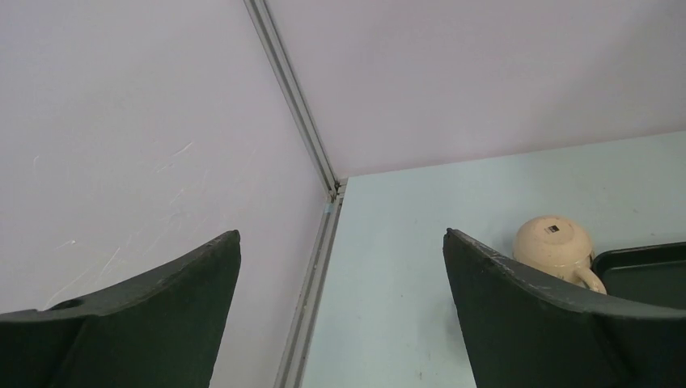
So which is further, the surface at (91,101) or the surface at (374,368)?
The surface at (374,368) sits farther back.
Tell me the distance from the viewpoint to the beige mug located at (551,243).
46.2 centimeters, roughly.
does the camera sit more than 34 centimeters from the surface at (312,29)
yep
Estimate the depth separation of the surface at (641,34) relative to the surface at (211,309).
I'd say 45.4 centimeters.
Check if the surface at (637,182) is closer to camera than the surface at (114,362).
nope
